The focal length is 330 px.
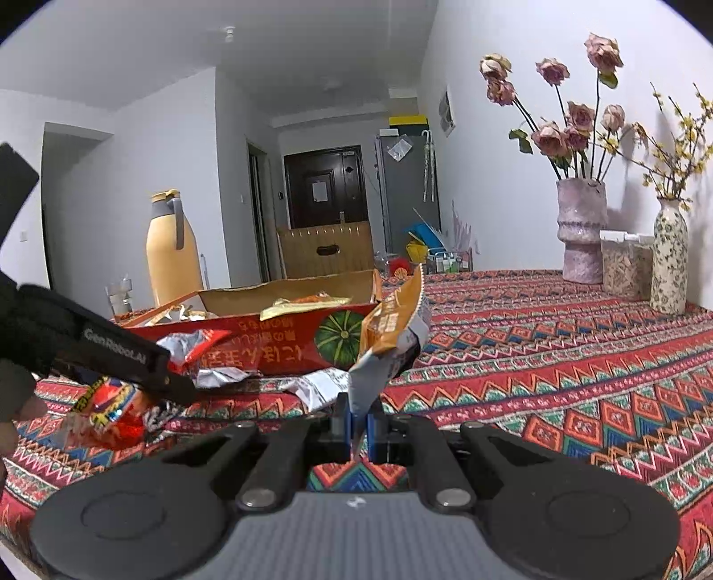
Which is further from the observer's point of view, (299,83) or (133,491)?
(299,83)

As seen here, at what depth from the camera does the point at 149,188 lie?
2663 mm

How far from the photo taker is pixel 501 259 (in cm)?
155.9

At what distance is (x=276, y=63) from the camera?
8.458ft

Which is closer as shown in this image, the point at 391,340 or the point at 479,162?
the point at 391,340

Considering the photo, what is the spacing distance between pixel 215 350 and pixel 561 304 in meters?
0.53

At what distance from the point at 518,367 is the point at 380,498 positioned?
292 millimetres

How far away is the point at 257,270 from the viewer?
367.3 centimetres

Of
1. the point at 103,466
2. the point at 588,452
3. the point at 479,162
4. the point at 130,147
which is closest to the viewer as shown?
the point at 588,452

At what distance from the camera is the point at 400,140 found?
2.91 meters

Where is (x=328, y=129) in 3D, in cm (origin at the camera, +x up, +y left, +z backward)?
(293.5, 44.8, -446.0)

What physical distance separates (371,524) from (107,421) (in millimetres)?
214

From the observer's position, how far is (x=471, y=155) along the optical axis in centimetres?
178.6

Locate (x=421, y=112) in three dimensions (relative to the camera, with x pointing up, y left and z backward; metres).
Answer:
(2.333, -0.707, -3.131)

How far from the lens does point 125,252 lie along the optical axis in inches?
112.64

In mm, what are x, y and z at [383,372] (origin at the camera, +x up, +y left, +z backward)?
(-15, -8, -98)

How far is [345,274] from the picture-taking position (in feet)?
1.77

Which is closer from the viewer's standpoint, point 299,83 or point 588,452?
point 588,452

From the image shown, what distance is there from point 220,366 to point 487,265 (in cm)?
176.8

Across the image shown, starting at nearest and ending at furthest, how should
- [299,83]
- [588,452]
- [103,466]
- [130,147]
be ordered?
[588,452] < [103,466] < [130,147] < [299,83]

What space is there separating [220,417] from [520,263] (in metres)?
1.39

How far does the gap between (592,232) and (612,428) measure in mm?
582

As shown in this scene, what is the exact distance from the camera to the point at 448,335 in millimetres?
411
